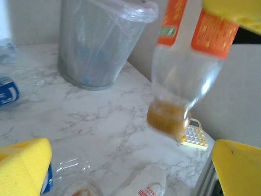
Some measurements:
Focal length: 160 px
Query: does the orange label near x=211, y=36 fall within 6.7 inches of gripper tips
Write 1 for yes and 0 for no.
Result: 1
